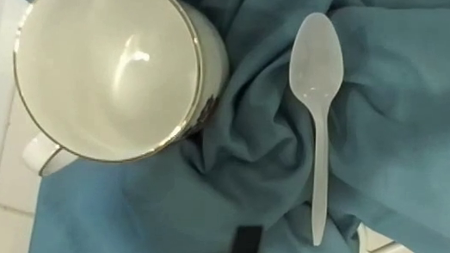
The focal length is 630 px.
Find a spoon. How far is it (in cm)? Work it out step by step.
Position in the image: (317, 69)
Opposite edges: (316, 13), (316, 245)
Apparent size = 245 - 13 = 232 px
Physical size ≈ 14.0 cm
Depth = focal length × physical size / apparent size = 630 × 14.0 / 232 = 38.0 cm
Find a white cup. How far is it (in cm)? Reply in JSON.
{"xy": [118, 52], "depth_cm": 30.8}
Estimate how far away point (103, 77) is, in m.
0.312
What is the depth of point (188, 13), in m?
0.299
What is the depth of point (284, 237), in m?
0.393
